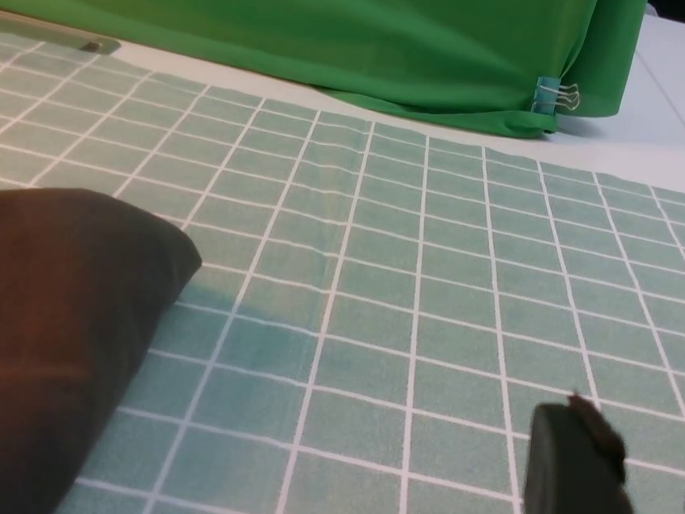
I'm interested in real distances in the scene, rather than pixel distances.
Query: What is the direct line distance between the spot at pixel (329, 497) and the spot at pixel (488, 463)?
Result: 2.9 inches
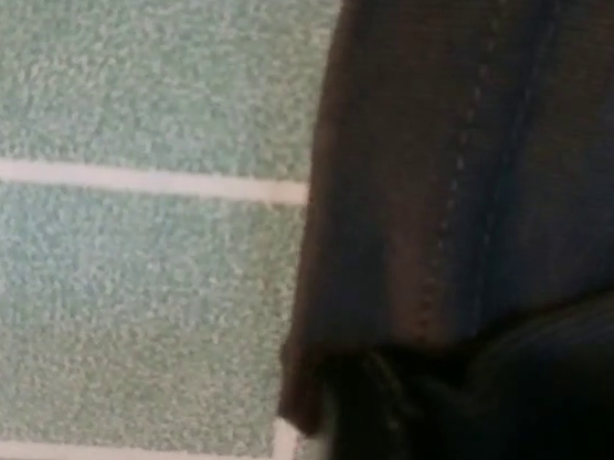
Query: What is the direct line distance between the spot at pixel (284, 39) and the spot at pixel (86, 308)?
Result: 1.6 inches
